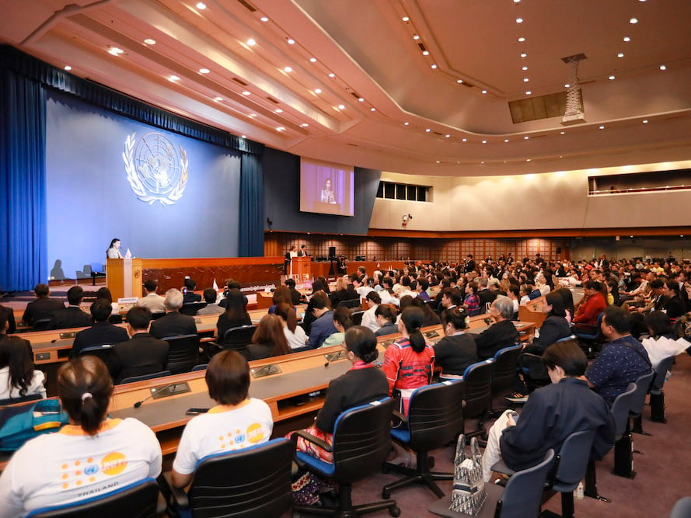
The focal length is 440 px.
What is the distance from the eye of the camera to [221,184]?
15248 mm

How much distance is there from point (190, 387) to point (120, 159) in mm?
10380

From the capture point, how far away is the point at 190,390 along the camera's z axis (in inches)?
115

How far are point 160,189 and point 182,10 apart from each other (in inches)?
223

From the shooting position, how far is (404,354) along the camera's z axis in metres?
3.31

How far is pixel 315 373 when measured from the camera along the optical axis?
340cm

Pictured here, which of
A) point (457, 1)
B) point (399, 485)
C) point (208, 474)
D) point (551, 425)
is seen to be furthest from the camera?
point (457, 1)

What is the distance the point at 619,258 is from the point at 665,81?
9.48 m

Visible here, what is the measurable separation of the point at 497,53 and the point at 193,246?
11.1 m

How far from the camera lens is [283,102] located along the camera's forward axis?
1251 centimetres

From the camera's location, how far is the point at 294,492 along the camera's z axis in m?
2.83

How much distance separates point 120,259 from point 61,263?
1.74 metres

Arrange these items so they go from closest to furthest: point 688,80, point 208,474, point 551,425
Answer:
point 208,474, point 551,425, point 688,80

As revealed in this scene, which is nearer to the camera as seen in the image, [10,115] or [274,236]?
[10,115]

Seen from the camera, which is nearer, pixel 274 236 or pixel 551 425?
pixel 551 425

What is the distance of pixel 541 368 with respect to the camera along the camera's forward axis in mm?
4578

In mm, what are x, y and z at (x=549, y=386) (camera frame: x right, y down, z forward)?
(1095, 686, 2402)

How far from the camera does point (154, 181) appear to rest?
41.4 ft

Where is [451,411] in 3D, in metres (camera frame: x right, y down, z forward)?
(0.72, 1.04, 3.03)

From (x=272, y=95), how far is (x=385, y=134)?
19.5ft

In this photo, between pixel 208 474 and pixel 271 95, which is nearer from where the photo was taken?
pixel 208 474

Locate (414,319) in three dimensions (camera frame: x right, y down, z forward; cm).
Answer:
(54, 47, 345)

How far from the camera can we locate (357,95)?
42.3 feet
